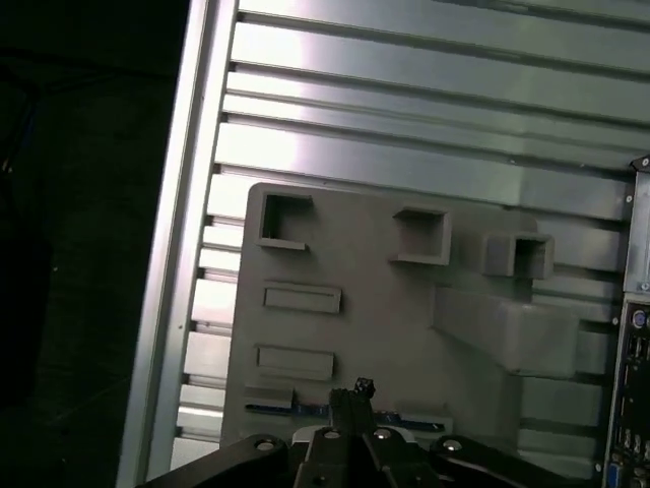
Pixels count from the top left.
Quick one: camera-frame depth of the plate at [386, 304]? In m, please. 0.29m
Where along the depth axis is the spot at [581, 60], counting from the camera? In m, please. 0.31m
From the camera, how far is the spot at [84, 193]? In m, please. 1.10m
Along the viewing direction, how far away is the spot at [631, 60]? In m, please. 0.31m
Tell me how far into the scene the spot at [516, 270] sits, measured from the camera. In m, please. 0.29m
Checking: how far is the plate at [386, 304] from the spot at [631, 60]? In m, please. 0.27m
